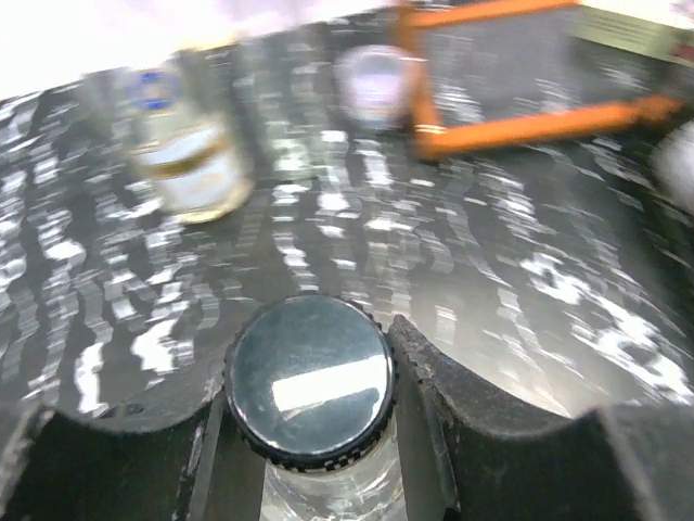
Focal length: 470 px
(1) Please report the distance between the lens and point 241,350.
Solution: Close to 9.3 cm.
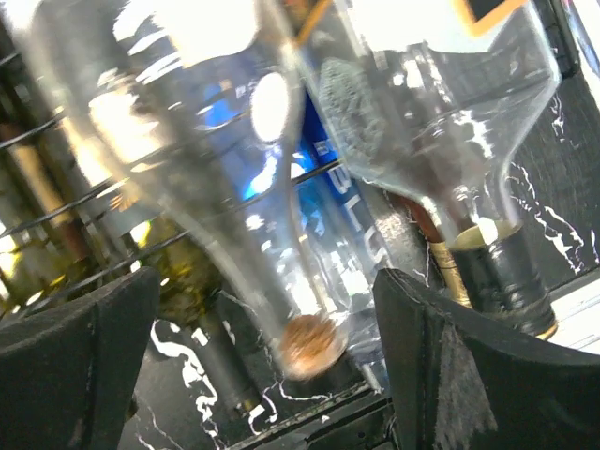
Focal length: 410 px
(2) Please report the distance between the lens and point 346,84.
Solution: Close to 14.5 cm.
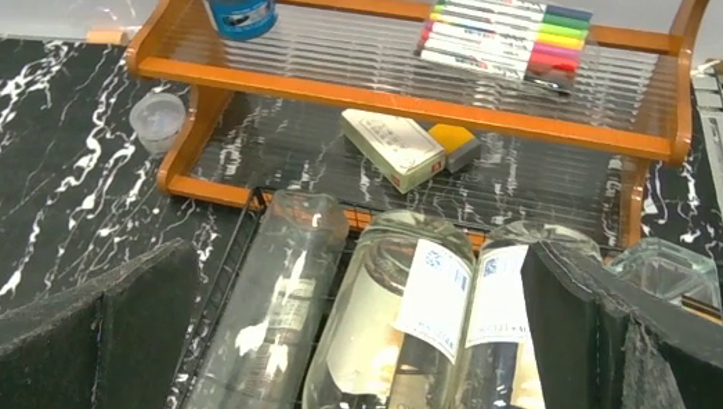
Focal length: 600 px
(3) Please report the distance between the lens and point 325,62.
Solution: Close to 54.4 cm.
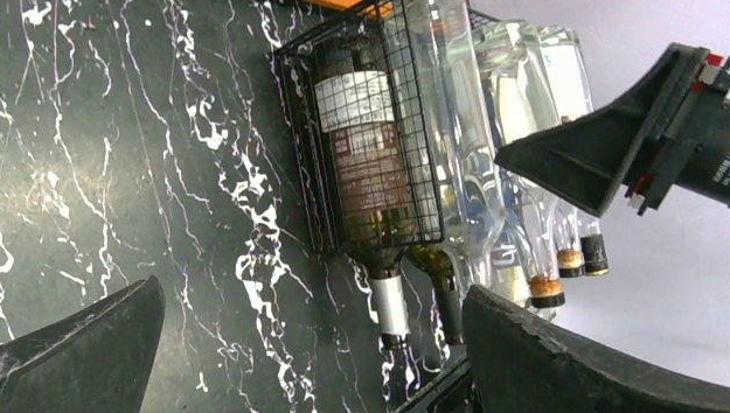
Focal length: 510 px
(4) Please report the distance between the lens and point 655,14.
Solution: Close to 71.3 cm.
